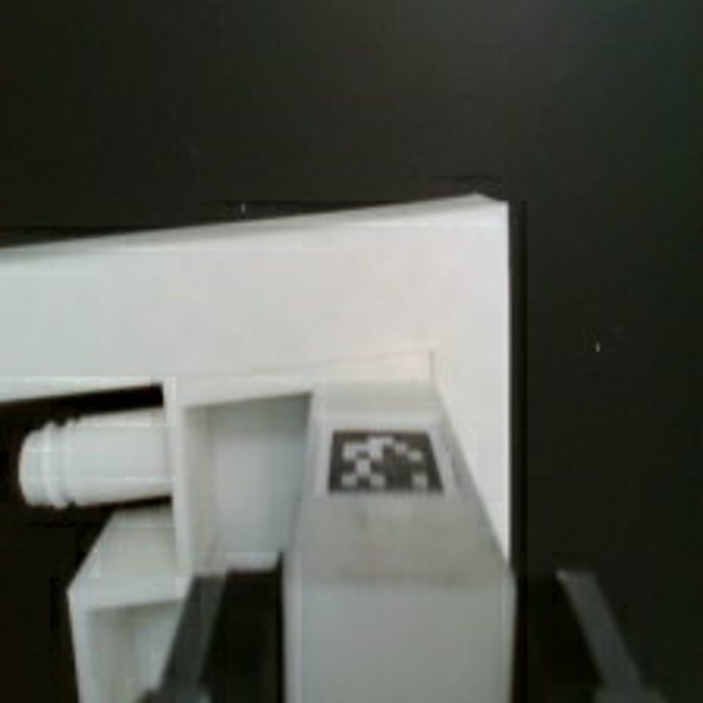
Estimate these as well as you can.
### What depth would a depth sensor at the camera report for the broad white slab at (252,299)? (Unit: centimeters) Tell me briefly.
It's 12.6 cm away.

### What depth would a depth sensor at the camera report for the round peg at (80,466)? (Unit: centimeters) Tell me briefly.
It's 14.3 cm away.

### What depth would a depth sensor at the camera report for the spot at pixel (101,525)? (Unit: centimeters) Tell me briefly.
It's 16.4 cm away.

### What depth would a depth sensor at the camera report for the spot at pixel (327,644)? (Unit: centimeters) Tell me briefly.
It's 6.7 cm away.

